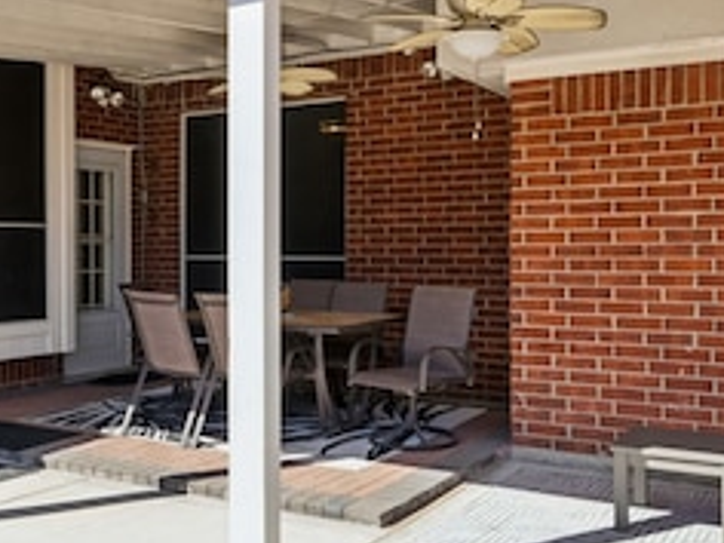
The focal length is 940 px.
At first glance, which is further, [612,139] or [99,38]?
[99,38]

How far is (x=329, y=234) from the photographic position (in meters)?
8.15

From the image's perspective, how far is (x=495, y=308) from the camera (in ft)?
24.1

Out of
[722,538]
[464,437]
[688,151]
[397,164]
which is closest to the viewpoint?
[722,538]

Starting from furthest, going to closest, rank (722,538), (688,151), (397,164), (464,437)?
(397,164), (464,437), (688,151), (722,538)

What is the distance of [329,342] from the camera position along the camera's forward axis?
7.63 m

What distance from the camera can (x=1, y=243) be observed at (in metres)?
7.62

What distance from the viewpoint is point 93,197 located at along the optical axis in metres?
9.15

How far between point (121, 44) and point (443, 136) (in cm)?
267

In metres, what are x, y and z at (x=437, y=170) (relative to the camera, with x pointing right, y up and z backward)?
(0.60, 0.82, -7.57)

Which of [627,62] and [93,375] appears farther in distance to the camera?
[93,375]

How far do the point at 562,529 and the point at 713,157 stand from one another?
228cm

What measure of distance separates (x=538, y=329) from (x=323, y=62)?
3309mm

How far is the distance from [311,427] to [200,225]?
299cm

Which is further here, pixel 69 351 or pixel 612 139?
pixel 69 351

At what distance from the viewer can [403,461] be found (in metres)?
5.71

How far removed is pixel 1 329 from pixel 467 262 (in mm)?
3858

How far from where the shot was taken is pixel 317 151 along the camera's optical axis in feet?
26.8

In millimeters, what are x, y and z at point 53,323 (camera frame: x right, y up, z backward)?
(-2704, -450, -8086)

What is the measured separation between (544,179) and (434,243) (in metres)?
1.79

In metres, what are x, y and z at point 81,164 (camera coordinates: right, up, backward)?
(-2.71, 1.04, -8.89)

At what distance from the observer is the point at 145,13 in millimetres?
6137

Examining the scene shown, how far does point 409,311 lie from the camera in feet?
23.2
